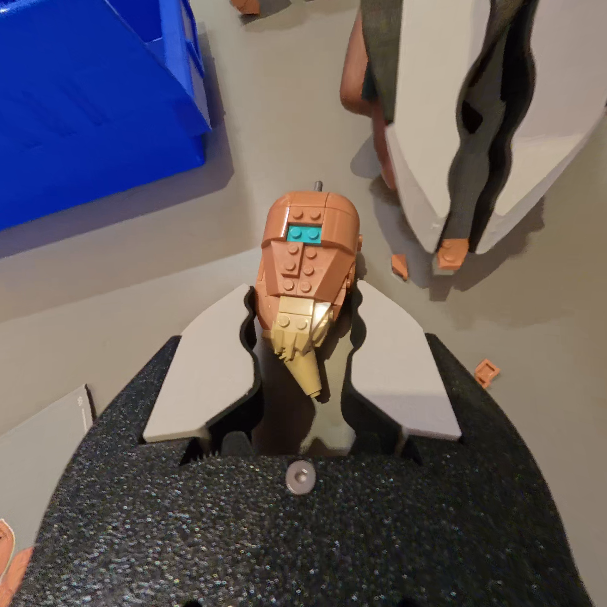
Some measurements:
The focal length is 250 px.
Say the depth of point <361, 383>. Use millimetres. 73
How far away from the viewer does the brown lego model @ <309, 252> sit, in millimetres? 115
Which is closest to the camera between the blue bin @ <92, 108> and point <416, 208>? point <416, 208>
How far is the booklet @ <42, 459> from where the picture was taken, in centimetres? 14.6
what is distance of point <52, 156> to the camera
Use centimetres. 16.5
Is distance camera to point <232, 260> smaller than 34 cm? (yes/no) yes
